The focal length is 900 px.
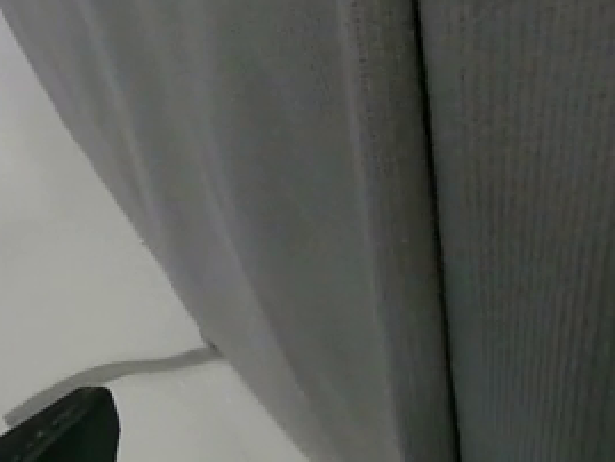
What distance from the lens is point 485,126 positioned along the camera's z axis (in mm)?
69

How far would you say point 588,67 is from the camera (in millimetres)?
61

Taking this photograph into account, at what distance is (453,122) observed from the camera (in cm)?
7.1

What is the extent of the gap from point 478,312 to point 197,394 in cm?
31.0

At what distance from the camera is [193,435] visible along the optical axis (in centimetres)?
36.6

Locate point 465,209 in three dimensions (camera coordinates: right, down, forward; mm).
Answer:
(13, -2, 75)

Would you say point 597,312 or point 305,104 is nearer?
point 597,312

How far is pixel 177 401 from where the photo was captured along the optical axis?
378 millimetres

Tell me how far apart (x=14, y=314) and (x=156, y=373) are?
8.6 cm

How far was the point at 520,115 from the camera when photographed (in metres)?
0.066

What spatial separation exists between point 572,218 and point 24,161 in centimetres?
45.0

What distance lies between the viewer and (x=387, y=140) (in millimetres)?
77

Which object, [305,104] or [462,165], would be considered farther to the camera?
[305,104]

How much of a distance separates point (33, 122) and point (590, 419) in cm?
46.1

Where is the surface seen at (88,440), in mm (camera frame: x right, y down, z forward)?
(-33, 31, 131)

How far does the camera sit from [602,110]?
0.206 ft

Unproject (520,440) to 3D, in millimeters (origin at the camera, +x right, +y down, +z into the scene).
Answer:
(21, 20, 86)

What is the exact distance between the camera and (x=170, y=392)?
0.380 meters
